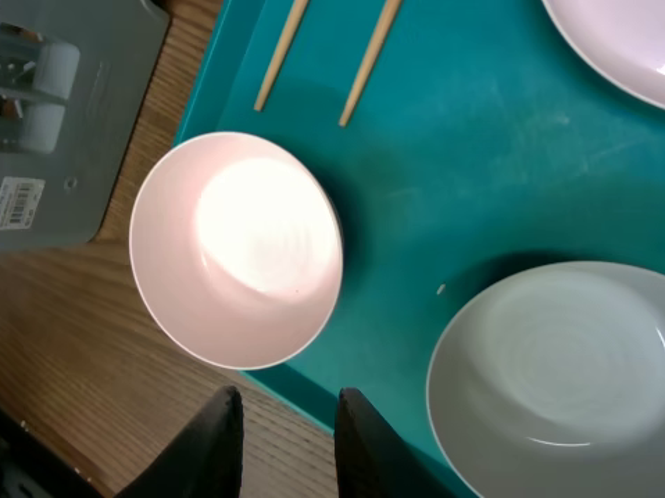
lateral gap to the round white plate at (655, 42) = right 15.0 cm
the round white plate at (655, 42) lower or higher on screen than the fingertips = higher
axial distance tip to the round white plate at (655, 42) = 13.0 cm
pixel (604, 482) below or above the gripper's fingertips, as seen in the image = below
